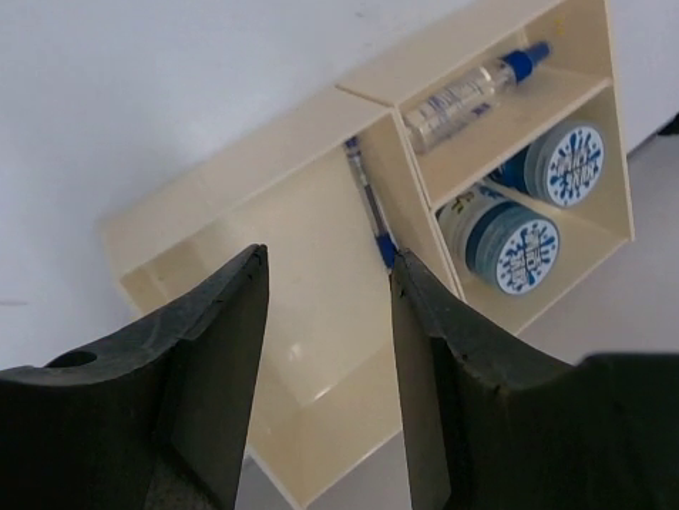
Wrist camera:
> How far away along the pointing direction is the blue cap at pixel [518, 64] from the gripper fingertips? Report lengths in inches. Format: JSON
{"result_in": 9.5}
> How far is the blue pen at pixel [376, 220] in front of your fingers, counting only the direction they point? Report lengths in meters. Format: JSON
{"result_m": 0.160}
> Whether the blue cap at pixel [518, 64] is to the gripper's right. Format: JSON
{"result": true}
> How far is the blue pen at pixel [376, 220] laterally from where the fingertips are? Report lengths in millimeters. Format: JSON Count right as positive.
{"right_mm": 24}
